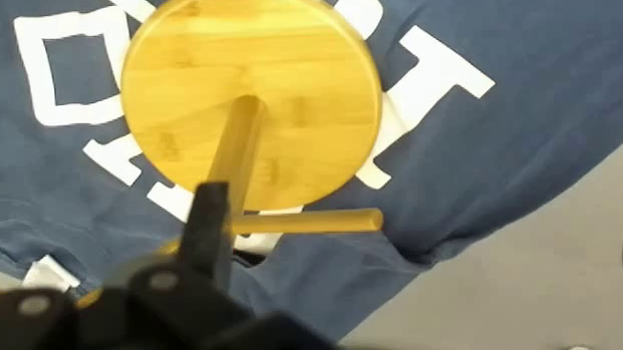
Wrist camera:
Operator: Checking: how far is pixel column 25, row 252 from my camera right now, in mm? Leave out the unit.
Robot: 542
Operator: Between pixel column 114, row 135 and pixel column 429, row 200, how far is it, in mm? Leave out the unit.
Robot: 210
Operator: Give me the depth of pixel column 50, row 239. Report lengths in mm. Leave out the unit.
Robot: 533
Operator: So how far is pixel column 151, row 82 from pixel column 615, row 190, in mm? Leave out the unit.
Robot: 296
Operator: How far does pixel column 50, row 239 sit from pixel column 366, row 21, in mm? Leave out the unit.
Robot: 283
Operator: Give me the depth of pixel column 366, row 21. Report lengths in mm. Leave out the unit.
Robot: 417
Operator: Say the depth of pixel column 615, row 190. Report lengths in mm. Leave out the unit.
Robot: 472
